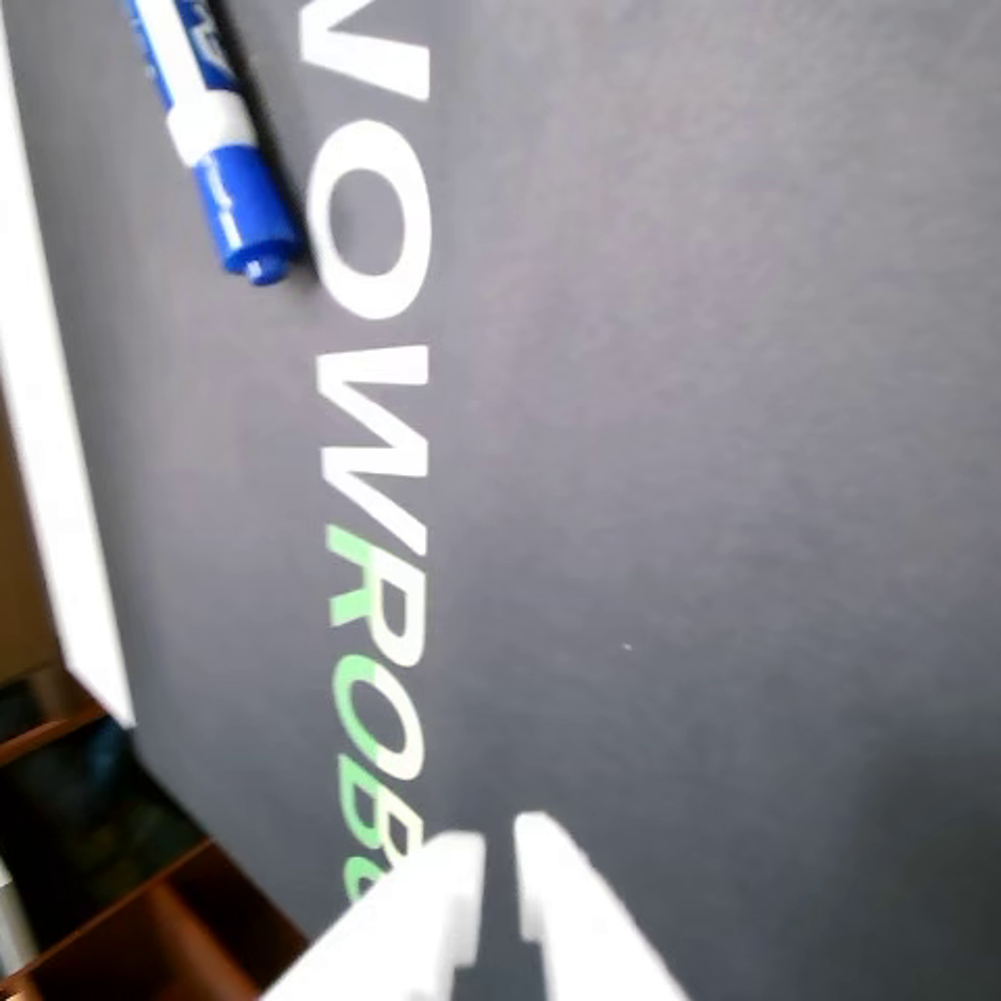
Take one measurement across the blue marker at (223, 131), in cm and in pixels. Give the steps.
Real size: about 1.7 cm
Opposite edges: (178, 150), (252, 120)
Size in pixels = sqrt((252 - 178)^2 + (150 - 120)^2) = 80 px
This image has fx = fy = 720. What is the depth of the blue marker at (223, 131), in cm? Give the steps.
Distance = focal length * real size / size in pixels = 720 * 1.7 / 80 = 15.3 cm
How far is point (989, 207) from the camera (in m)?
0.082
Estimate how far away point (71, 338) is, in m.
0.279
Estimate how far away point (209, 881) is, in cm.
171.0
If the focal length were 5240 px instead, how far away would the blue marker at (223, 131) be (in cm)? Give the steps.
Distance = focal length * real size / size in pixels = 5240 * 1.7 / 80 = 111.3 cm
